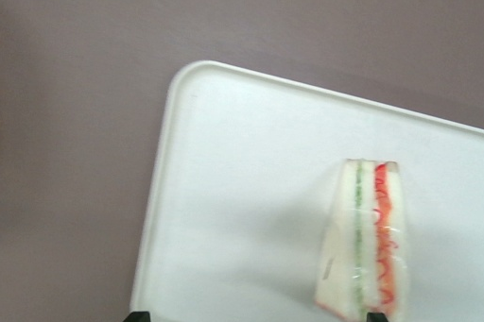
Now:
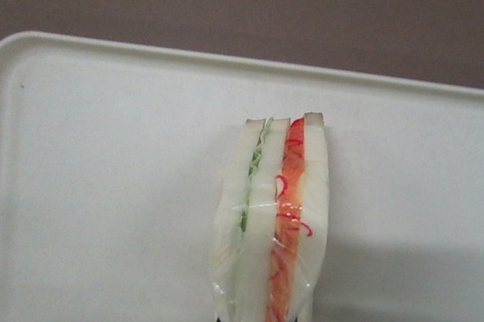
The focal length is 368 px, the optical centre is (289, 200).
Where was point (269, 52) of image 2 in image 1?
[373, 92]
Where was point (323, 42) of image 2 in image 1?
[412, 90]
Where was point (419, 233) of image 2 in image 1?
[456, 230]
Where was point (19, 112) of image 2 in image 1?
[192, 115]
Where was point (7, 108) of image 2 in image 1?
[184, 111]
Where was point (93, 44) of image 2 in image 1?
[251, 74]
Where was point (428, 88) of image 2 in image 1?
[480, 132]
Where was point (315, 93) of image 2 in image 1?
[400, 126]
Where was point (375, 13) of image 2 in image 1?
[451, 73]
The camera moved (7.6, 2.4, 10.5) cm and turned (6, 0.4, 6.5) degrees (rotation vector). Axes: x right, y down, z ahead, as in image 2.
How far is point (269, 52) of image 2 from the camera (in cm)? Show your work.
In image 1: (373, 92)
Lens distortion: small
Corrected for the turn = (373, 92) rotated by (-6, -0.4, -6.5) degrees = (358, 124)
Shift in x = 358 - 269 = 89 px
Pixels from centre = 358 - 289 = 69 px
Depth = (focal length * move right - pixels from centre * move ahead) / shift = (368 * 7.6 - 69 * 10.5) / 89 = (2796.8 - 724.5) / 89 = 2072.3 / 89 = 23.3 cm
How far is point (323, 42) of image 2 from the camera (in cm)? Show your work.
In image 1: (412, 90)
Lens distortion: small
Corrected for the turn = (412, 90) rotated by (-6, -0.4, -6.5) degrees = (395, 118)
Shift in y = 118 - 42 = 76 px
Pixels from centre = 118 - 200 = -82 px
Depth = (focal length * move down - pixels from centre * move ahead) / shift = (368 * 2.4 - (-82) * 10.5) / 76 = (883.2 - (-861)) / 76 = 1744.2 / 76 = 22.9 cm
